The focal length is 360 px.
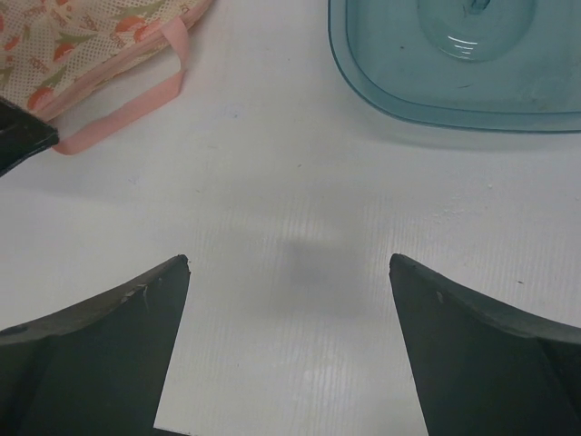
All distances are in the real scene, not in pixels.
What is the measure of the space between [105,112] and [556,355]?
0.392m

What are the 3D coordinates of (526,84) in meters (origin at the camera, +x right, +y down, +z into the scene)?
(0.201, -0.119, 0.300)

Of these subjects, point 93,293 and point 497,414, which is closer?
point 497,414

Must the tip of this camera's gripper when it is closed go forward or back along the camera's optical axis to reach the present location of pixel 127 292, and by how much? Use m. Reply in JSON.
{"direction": "back", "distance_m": 0.048}

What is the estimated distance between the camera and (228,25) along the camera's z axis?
33.7 cm

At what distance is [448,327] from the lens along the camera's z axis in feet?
0.315

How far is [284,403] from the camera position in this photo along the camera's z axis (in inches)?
12.23

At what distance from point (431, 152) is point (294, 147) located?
120mm

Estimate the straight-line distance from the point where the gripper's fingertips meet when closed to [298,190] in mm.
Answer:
177

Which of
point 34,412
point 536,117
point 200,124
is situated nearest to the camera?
point 34,412

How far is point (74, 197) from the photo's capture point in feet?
1.140

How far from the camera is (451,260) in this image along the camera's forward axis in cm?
29.9

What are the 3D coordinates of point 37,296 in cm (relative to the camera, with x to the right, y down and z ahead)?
(-25.1, 7.3, 34.7)

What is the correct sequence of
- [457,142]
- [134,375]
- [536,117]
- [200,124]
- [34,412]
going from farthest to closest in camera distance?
[200,124] > [457,142] > [536,117] > [134,375] > [34,412]

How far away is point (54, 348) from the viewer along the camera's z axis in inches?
2.60

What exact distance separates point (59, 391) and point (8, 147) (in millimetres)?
214

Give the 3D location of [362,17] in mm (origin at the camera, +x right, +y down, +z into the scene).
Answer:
(65, -187, 320)

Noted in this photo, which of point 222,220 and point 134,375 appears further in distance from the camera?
point 222,220

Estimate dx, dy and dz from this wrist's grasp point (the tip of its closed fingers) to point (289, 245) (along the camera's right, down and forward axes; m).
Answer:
(-0.001, 0.003, 0.168)

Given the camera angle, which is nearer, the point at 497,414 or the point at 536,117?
the point at 497,414

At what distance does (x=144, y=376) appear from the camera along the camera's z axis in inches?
4.17

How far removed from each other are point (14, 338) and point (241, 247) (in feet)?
0.839

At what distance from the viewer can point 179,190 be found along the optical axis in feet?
1.097

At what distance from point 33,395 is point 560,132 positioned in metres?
0.287

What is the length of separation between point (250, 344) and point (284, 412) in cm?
6.6

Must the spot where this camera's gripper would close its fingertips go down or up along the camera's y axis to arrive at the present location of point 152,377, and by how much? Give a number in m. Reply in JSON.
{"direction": "down", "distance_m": 0.032}

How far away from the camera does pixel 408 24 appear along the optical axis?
31.7cm
